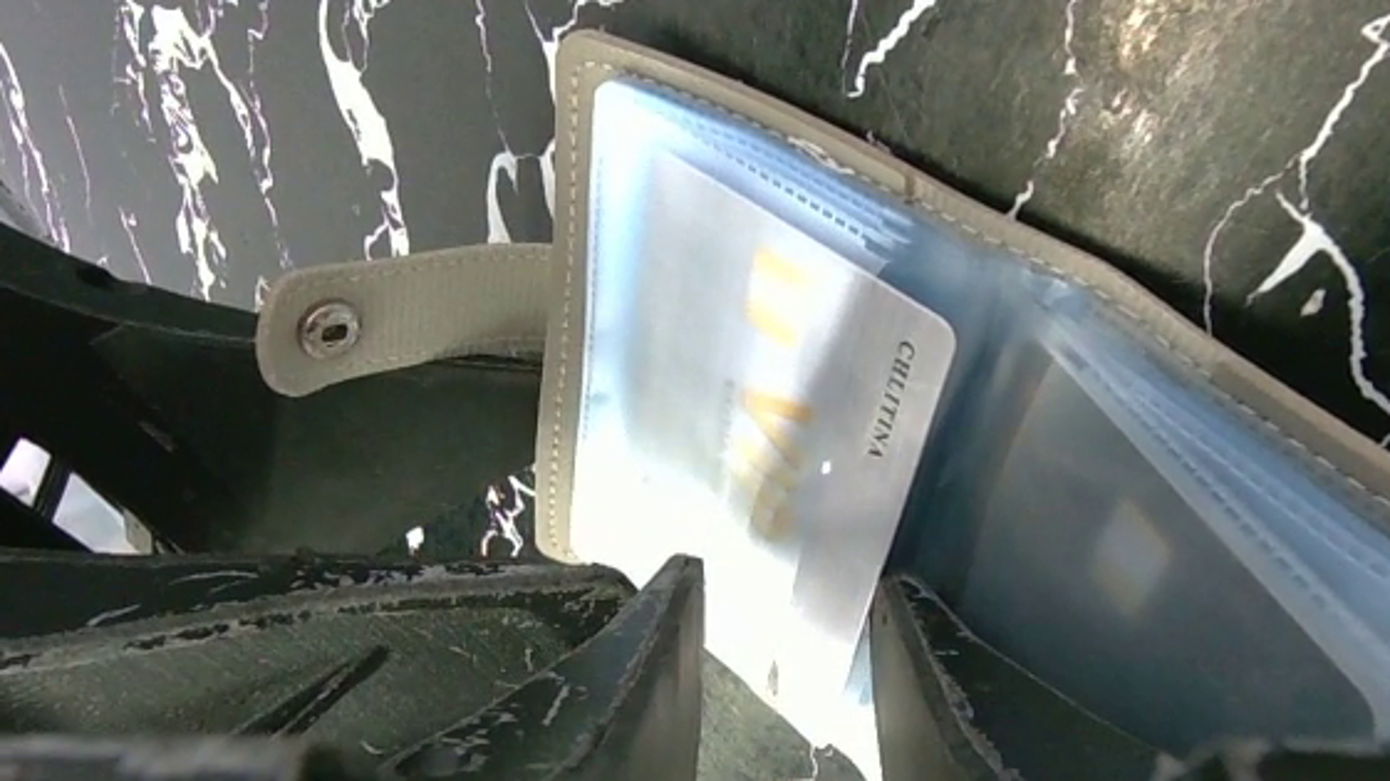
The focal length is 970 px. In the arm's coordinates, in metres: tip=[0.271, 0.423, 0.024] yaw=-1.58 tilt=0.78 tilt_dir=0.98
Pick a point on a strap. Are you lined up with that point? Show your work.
Strap: at (338, 323)
Spot straight below the gripper: (797, 578)
Offset right in the image ≈ -0.063 m
Offset up in the image ≈ 0.037 m
Image right, in the arm's axes = (cos(yaw), sin(yaw)) = (cos(-1.58), sin(-1.58)) = (-0.009, -1.000)
Image up, in the arm's axes = (-sin(yaw), cos(yaw)) = (1.000, -0.009)
Move = offset right · image right + offset up · image up = -0.063 · (-0.009, -1.000) + 0.037 · (1.000, -0.009) = (0.038, 0.063) m
New position = tip + move = (0.271, 0.423) + (0.038, 0.063) = (0.309, 0.486) m
Length of the move = √(0.038² + 0.063²) = 0.074 m
Lined up (within 0.02 m)? 0.074 ≥ 0.02, so no
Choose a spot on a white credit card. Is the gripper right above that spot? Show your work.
White credit card: at (761, 383)
Spot straight below the gripper: (797, 578)
Offset right in the image ≈ -0.004 m
Offset up in the image ≈ 0.033 m
Image right, in the arm's axes = (cos(yaw), sin(yaw)) = (cos(-1.58), sin(-1.58)) = (-0.009, -1.000)
Image up, in the arm's axes = (-sin(yaw), cos(yaw)) = (1.000, -0.009)
Move = offset right · image right + offset up · image up = -0.004 · (-0.009, -1.000) + 0.033 · (1.000, -0.009) = (0.033, 0.004) m
New position = tip + move = (0.271, 0.423) + (0.033, 0.004) = (0.304, 0.427) m
Length of the move = √(0.033² + 0.004²) = 0.033 m
Lined up (within 0.02 m)? 0.033 ≥ 0.02, so no
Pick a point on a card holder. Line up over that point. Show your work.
Card holder: at (1180, 544)
Spot straight below the gripper: (797, 578)
Offset right in the image ≈ 0.058 m
Offset up in the image ≈ 0.033 m
Image right, in the arm's axes = (cos(yaw), sin(yaw)) = (cos(-1.58), sin(-1.58)) = (-0.009, -1.000)
Image up, in the arm's axes = (-sin(yaw), cos(yaw)) = (1.000, -0.009)
Move = offset right · image right + offset up · image up = 0.058 · (-0.009, -1.000) + 0.033 · (1.000, -0.009) = (0.032, -0.058) m
New position = tip + move = (0.271, 0.423) + (0.032, -0.058) = (0.303, 0.365) m
Length of the move = √(0.032² + (-0.058)²) = 0.066 m
Lined up already (within 0.02 m)? 0.066 ≥ 0.02, so no
